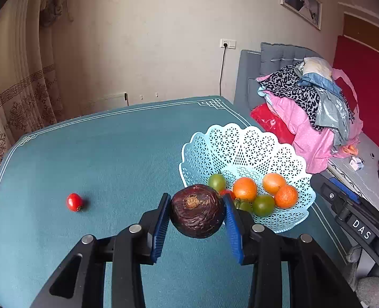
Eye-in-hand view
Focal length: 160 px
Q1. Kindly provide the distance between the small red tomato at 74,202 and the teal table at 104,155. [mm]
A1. Approximately 131 mm.

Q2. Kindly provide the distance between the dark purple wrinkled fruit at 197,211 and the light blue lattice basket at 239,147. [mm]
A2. Approximately 234 mm.

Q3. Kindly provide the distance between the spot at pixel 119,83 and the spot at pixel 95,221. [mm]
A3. Approximately 1304 mm.

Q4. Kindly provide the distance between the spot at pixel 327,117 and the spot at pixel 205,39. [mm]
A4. Approximately 1201 mm.

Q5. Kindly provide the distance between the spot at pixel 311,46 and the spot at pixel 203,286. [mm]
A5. Approximately 2928 mm.

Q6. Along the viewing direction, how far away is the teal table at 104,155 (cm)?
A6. Somewhere near 30.9 cm.

